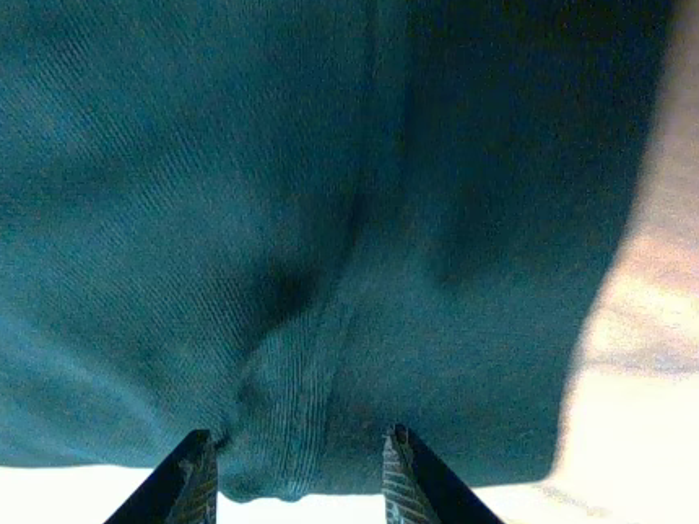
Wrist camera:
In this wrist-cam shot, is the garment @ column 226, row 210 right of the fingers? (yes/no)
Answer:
no
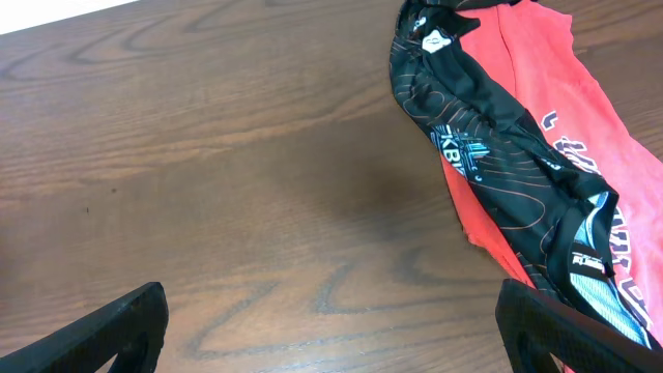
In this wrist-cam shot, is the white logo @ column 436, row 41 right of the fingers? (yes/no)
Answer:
yes
